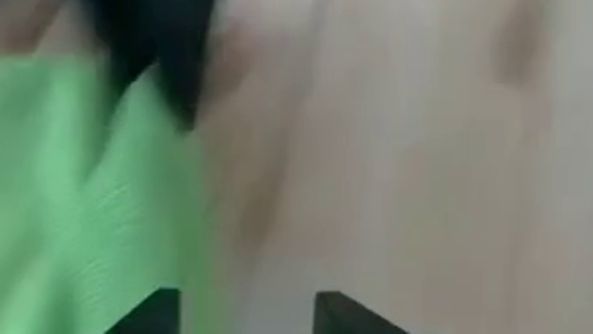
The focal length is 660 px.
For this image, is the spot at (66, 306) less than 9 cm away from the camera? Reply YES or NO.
NO

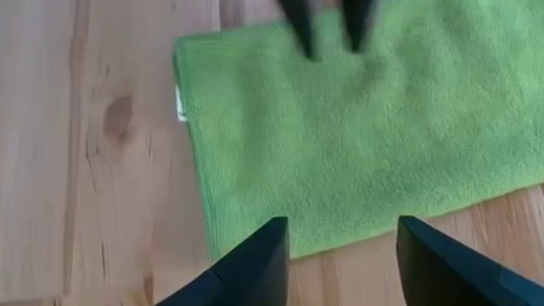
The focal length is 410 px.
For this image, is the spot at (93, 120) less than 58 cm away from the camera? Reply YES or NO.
YES

